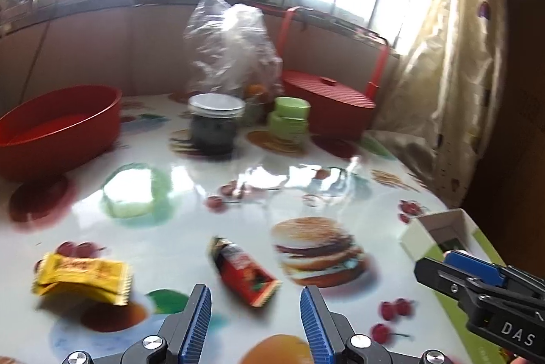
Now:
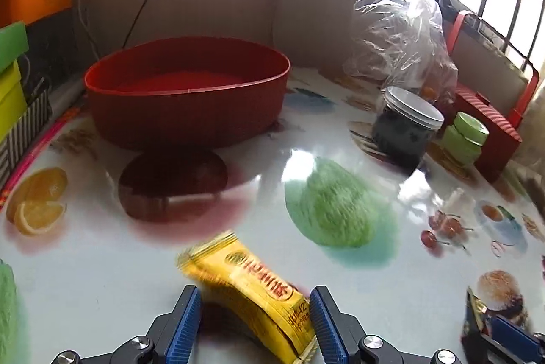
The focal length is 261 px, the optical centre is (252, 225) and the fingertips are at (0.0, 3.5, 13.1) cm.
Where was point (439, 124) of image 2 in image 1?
[237, 112]
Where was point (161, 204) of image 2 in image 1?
[31, 214]
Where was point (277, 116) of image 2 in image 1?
[114, 140]
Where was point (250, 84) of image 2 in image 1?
[85, 120]
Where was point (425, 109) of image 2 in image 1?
[221, 104]
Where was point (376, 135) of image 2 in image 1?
[192, 137]
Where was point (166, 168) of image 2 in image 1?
[36, 191]
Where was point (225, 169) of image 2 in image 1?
[68, 184]
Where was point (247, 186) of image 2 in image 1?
[82, 193]
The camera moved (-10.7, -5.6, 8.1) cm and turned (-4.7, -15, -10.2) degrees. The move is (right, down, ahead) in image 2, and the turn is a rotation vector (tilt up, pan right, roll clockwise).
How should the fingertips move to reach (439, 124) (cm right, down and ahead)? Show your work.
In image 1: (237, 112)
Lens distortion: too large to triangulate
Depth ≈ 20.2 cm
Right of the camera ≈ 19.2 cm
Down from the camera ≈ -10.4 cm
From the fingertips = (right, down, depth) - fingertips = (19.2, -10.4, 20.2) - (0.0, 3.5, 13.1) = (19.2, -13.9, 7.1) cm
Would the fingertips close on that exact spot? no
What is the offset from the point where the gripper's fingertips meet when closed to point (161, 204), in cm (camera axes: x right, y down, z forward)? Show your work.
In image 1: (31, 214)
Lens distortion: too large to triangulate
Depth ≈ 16.8 cm
Right of the camera ≈ -6.2 cm
Down from the camera ≈ -1.5 cm
From the fingertips = (right, down, depth) - fingertips = (-6.2, -1.5, 16.8) - (0.0, 3.5, 13.1) = (-6.2, -5.0, 3.7) cm
Would the fingertips close on that exact spot? no
